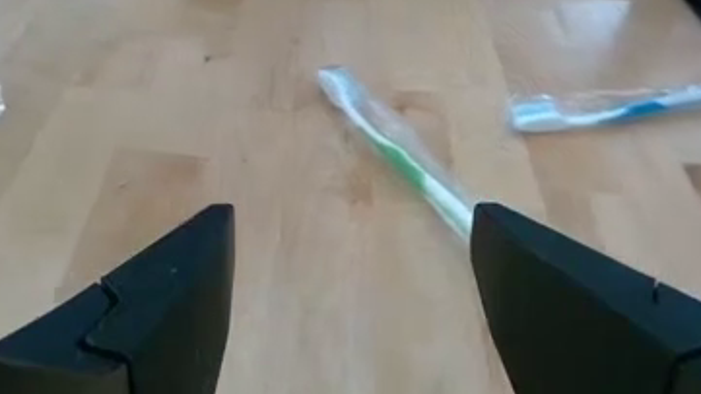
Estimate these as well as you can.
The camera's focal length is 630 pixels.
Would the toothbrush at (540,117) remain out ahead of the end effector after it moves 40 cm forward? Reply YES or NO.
NO.
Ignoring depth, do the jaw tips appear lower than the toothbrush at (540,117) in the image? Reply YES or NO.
YES.
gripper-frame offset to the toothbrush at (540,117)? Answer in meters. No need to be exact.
In the gripper's own frame, the offset from the fingertips to the toothbrush at (540,117) is 0.14 m to the right, 0.08 m down and 0.27 m forward.
